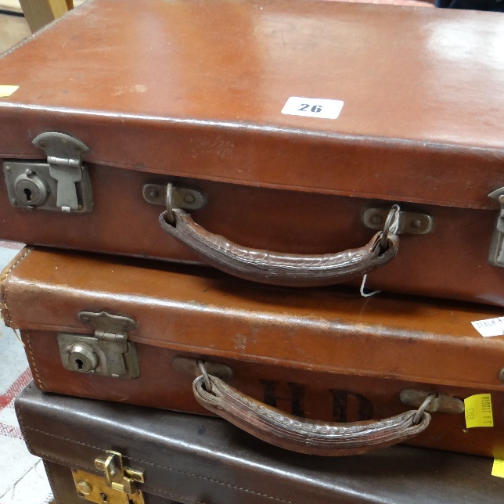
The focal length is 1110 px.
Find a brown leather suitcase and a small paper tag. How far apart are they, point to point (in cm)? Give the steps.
Brown leather suitcase: pixel (346, 361), depth ≈ 64.5 cm
Small paper tag: pixel (312, 107), depth ≈ 63.9 cm
Offset across the image ≈ 14.7 cm
Depth offset = 64.5 − 63.9 = 0.6 cm
Straight-line distance = √(offset across the image² + depth offset²) = √(14.7² + 0.6²) = 14.7 cm
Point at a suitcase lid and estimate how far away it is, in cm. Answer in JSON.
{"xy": [346, 328], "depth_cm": 63.9}
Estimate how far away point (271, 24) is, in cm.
75.3
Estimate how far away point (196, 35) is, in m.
0.730
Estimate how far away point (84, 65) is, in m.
0.685
